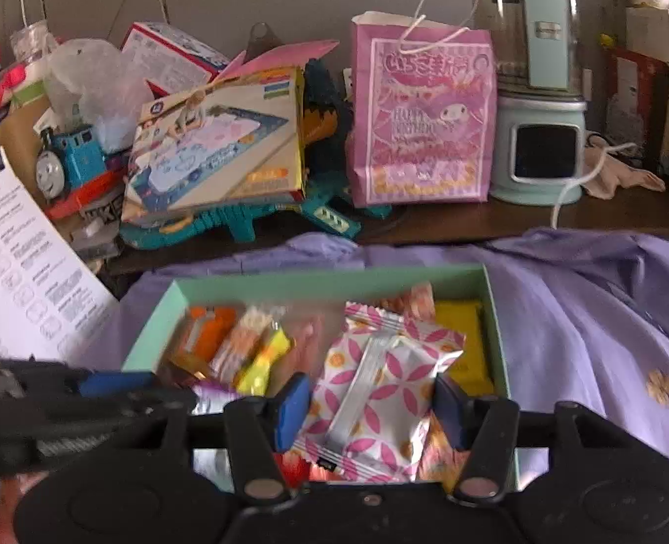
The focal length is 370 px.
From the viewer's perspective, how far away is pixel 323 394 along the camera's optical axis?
0.144 metres

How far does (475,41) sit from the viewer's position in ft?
1.191

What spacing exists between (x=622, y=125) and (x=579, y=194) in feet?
1.144

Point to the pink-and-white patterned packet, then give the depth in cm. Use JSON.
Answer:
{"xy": [381, 396], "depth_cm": 13.6}

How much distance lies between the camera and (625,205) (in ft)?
1.542

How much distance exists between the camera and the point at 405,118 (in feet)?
1.421

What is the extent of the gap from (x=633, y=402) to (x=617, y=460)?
313 millimetres

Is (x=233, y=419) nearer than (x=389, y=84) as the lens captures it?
Yes

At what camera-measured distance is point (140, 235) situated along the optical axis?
569 mm

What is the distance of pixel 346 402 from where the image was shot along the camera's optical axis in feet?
0.456

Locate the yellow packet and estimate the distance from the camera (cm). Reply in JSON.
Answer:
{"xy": [473, 346], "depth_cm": 32.0}

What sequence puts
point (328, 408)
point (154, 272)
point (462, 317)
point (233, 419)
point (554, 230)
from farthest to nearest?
point (154, 272)
point (554, 230)
point (462, 317)
point (328, 408)
point (233, 419)

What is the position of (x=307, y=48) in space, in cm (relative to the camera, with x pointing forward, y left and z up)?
(63.0, 6.4, 44.5)

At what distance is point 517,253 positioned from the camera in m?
0.448

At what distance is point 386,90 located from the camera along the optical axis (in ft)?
1.321

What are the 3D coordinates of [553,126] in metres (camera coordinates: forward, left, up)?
(0.433, -0.311, 0.218)

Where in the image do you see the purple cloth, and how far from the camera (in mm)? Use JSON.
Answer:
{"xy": [603, 322], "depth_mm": 327}

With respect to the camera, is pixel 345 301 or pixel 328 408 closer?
pixel 328 408

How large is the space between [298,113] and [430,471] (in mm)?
504

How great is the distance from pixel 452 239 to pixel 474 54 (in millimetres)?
258
